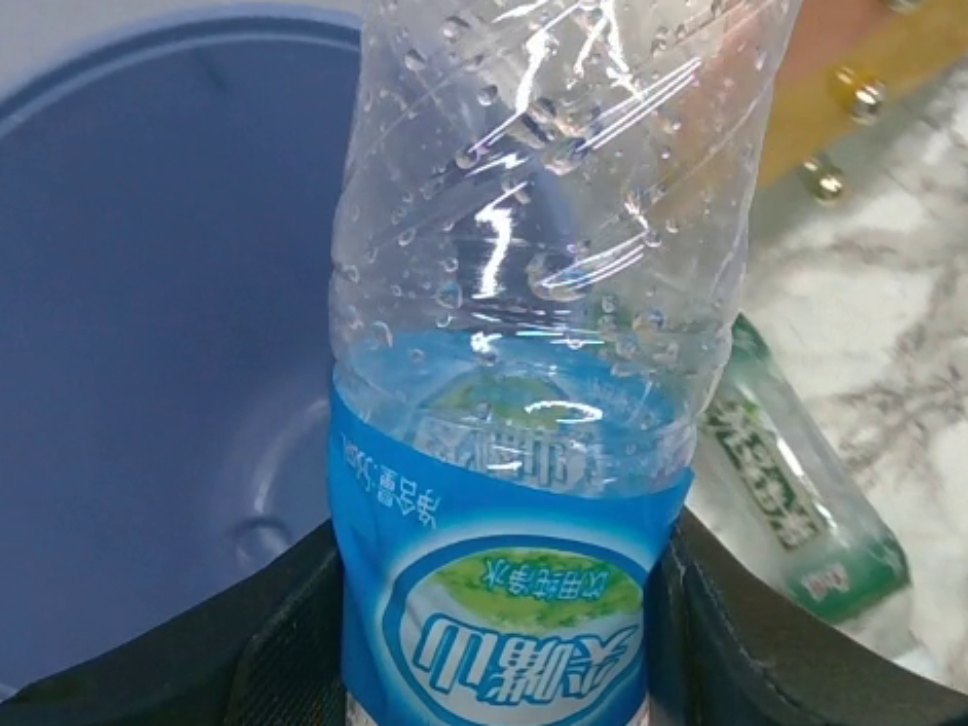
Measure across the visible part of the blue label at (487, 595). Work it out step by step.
Real span ≈ 4.0 cm
Edge pixels: (346, 565), (641, 629)
Span in pixels = √((641 − 346)² + (629 − 565)²) = 302 px
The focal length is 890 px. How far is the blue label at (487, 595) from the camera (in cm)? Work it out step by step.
Distance from the camera = focal length × real span / span in pixels = 890 × 4.0 / 302 = 11.8 cm
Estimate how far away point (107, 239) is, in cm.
36.1
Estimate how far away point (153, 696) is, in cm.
7.0
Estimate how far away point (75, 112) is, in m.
0.321
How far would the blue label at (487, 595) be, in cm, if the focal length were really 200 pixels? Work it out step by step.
Distance from the camera = focal length × real span / span in pixels = 200 × 4.0 / 302 = 2.6 cm
